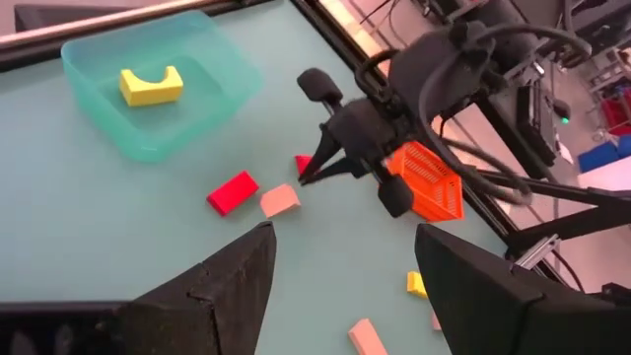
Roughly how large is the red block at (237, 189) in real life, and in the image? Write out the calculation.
Physical span ≈ 6.2 cm
Endpoints: (213, 207), (253, 179)
Apparent span = sqrt((253 - 213)^2 + (207 - 179)^2) = 49 px
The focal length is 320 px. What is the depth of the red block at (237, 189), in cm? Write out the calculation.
Depth = focal length * physical span / apparent span = 320 * 6.2 / 49 = 40.5 cm
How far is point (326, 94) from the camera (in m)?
0.340
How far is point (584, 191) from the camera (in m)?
0.590
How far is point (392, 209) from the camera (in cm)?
32.9
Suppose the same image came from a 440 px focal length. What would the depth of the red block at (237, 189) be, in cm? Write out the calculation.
Depth = focal length * physical span / apparent span = 440 * 6.2 / 49 = 55.7 cm
